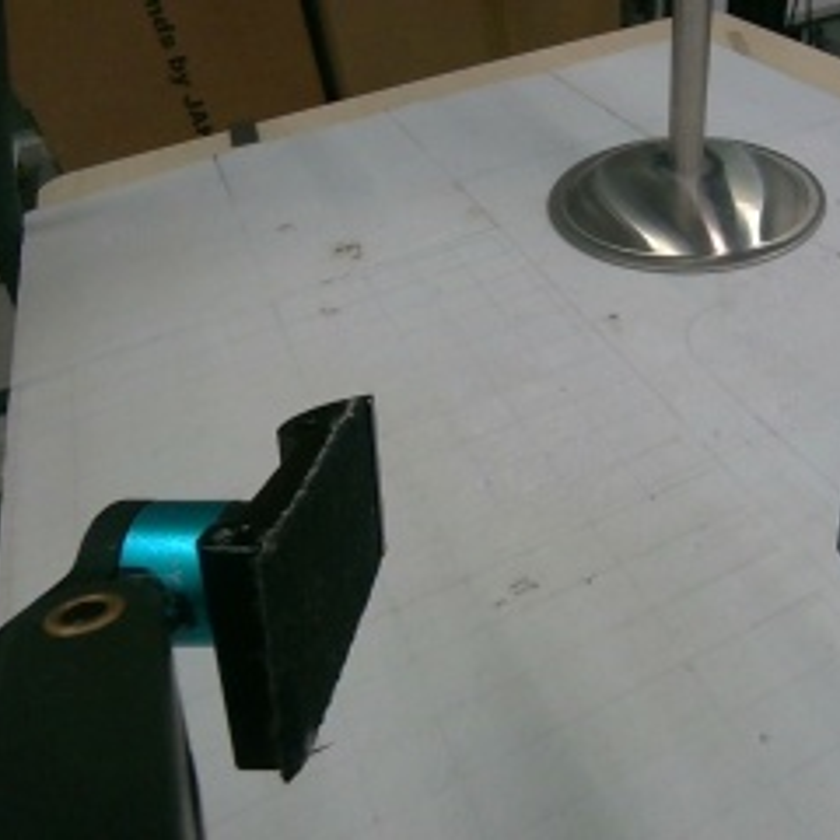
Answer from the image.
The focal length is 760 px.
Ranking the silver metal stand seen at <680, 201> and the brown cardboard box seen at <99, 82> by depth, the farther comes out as the brown cardboard box.
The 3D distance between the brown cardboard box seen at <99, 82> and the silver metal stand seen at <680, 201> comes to 1644 mm.
